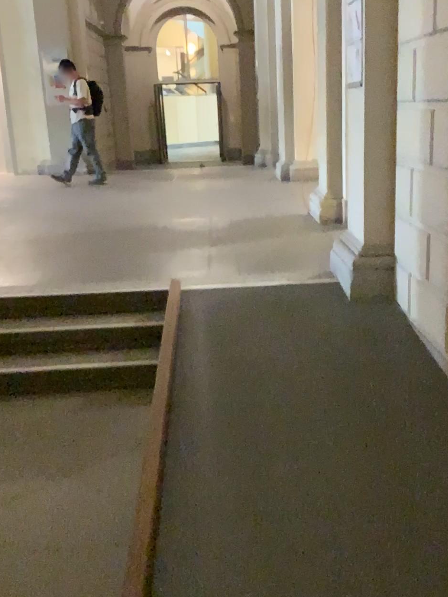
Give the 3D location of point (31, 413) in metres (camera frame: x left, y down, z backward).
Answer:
(0.97, 0.59, -3.93)

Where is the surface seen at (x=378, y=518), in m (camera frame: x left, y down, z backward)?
(-0.50, 0.71, -2.42)

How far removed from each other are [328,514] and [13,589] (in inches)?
41.0

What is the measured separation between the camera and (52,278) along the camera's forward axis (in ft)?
16.3

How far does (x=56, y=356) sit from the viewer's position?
14.6 ft

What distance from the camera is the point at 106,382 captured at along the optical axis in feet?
14.1

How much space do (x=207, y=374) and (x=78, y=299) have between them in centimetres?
149

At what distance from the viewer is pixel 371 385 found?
3.32 metres

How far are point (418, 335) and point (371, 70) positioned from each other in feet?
5.46

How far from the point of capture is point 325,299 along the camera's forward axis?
437 cm

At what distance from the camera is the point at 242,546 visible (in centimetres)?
233

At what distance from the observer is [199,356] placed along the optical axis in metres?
3.69

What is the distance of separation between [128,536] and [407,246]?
212 centimetres

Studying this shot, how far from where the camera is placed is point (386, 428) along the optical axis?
9.70 ft

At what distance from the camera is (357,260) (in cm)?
458

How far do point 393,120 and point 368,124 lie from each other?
0.33 meters

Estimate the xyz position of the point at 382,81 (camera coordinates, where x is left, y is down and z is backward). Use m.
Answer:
(-0.89, -1.22, -4.28)
